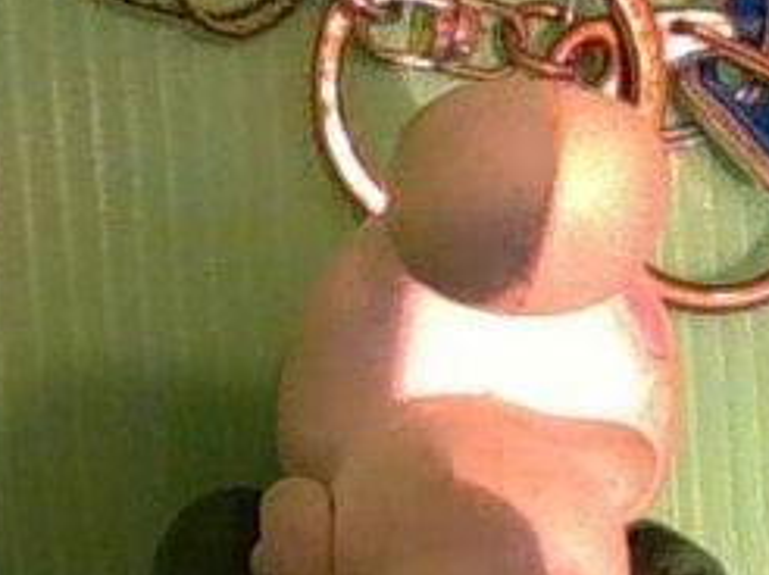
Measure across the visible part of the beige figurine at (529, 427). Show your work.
True size ≈ 2.7 cm
Edges: (284, 389), (670, 450)
Size in the image = √((670 − 284)² + (450 − 389)²) = 391 px
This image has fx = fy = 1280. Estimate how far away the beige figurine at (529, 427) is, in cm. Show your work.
Distance = focal length × true size ÷ size in the image = 1280 × 2.7 ÷ 391 = 8.8 cm
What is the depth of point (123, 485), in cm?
10.3
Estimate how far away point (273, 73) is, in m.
0.104
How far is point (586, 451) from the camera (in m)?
0.083
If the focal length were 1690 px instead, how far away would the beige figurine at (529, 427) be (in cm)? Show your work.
Distance = focal length × true size ÷ size in the image = 1690 × 2.7 ÷ 391 = 11.7 cm
